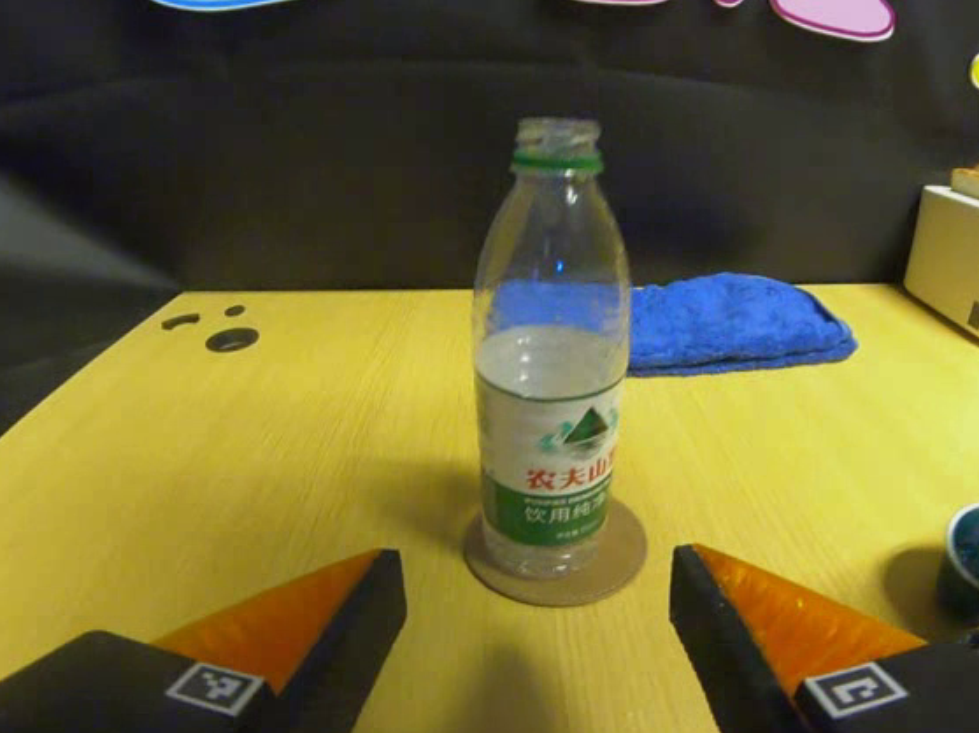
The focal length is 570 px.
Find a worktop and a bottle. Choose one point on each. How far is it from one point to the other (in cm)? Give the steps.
Worktop: at (244, 449), depth ≈ 32.9 cm
Bottle: at (551, 353), depth ≈ 18.9 cm
Gap across the image ≈ 22.5 cm
Depth gap = 32.9 - 18.9 = 14.0 cm
Straight-line distance = sqrt(gap across the image^2 + depth gap^2) = sqrt(22.5^2 + 14.0^2) = 26.5 cm
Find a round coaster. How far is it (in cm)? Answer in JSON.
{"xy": [562, 591], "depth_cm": 23.4}
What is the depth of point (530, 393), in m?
0.19
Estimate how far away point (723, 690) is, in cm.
9.0
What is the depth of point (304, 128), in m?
0.45
